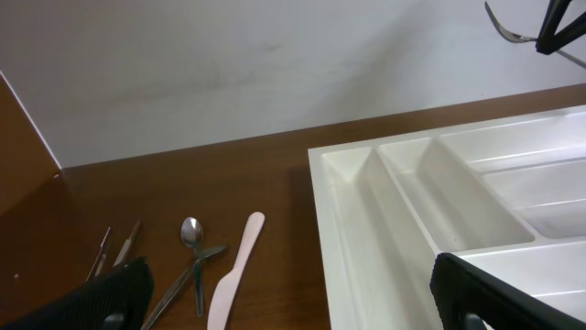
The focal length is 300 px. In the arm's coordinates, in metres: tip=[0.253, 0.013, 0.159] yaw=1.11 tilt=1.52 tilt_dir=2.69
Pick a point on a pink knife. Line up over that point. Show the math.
Pink knife: at (224, 292)
Where the gripper would land: below the image
Offset right in the image ≈ -0.099 m
Offset up in the image ≈ 0.133 m
Image right, in the arm's axes = (cos(yaw), sin(yaw)) = (cos(1.11), sin(1.11)) = (0.445, 0.896)
Image up, in the arm's axes = (-sin(yaw), cos(yaw)) = (-0.896, 0.445)
Move = offset right · image right + offset up · image up = -0.099 · (0.445, 0.896) + 0.133 · (-0.896, 0.445) = (-0.163, -0.030) m
New position = tip + move = (0.253, 0.013) + (-0.163, -0.030) = (0.090, -0.017) m
Length of the move = √((-0.163)² + (-0.030)²) = 0.166 m
Lined up before the move (within 0.02 m)? 0.166 ≥ 0.02, so no
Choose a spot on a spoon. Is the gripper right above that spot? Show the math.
Spoon: at (192, 230)
Where the gripper would land: below the image
Offset right in the image ≈ -0.153 m
Offset up in the image ≈ 0.214 m
Image right, in the arm's axes = (cos(yaw), sin(yaw)) = (cos(1.11), sin(1.11)) = (0.445, 0.896)
Image up, in the arm's axes = (-sin(yaw), cos(yaw)) = (-0.896, 0.445)
Move = offset right · image right + offset up · image up = -0.153 · (0.445, 0.896) + 0.214 · (-0.896, 0.445) = (-0.260, -0.042) m
New position = tip + move = (0.253, 0.013) + (-0.260, -0.042) = (-0.007, -0.029) m
Length of the move = √((-0.260)² + (-0.042)²) = 0.263 m
Lined up (within 0.02 m)? 0.263 ≥ 0.02, so no
